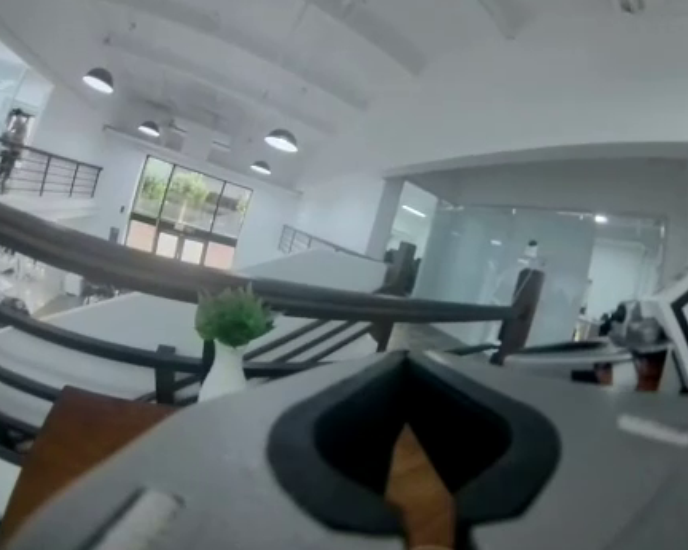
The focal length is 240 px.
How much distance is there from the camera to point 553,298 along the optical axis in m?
2.56

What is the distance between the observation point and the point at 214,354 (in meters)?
0.57

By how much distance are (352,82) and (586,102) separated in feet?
11.89

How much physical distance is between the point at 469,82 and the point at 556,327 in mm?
3325

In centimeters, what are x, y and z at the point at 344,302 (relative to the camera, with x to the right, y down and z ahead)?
(0.1, 7.5, 67.8)

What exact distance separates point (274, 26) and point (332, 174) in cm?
281.1

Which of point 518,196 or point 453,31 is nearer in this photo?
point 453,31

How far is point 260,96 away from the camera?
422.5cm

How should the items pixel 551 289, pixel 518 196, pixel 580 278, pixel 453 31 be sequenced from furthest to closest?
1. pixel 518 196
2. pixel 551 289
3. pixel 580 278
4. pixel 453 31

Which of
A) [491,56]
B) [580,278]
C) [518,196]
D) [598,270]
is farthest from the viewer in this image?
[598,270]

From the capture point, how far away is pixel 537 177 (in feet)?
8.87

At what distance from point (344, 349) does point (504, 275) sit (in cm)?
269.1

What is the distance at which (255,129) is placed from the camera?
225.69 inches

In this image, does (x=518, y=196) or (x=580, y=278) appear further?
(x=518, y=196)

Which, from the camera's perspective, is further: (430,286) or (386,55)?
(430,286)

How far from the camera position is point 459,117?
1.90 metres

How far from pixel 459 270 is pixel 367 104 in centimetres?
361.1

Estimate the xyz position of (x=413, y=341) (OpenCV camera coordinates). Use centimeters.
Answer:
(101.6, 104.1, 355.2)

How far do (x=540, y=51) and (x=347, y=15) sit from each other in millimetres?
2320

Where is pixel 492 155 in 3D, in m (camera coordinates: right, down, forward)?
(1.237, -0.997, 1.608)

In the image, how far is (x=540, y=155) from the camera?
4.220 feet

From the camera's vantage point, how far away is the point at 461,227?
13.450 ft

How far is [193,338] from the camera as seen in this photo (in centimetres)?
197.5
